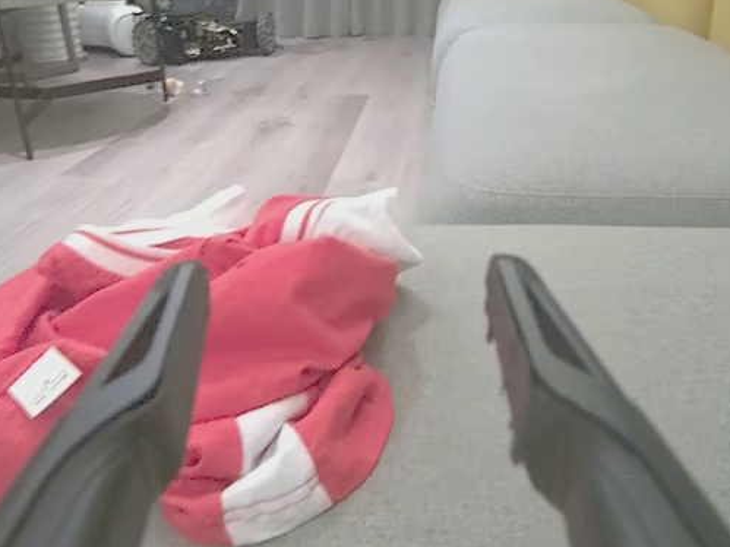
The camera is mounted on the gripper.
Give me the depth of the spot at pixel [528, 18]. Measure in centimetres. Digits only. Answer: 173.2
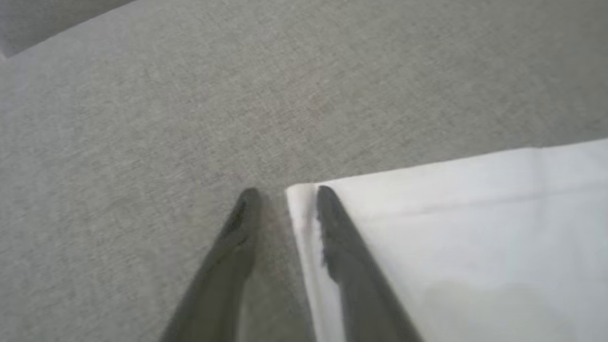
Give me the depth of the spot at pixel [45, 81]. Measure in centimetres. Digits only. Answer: 11.6
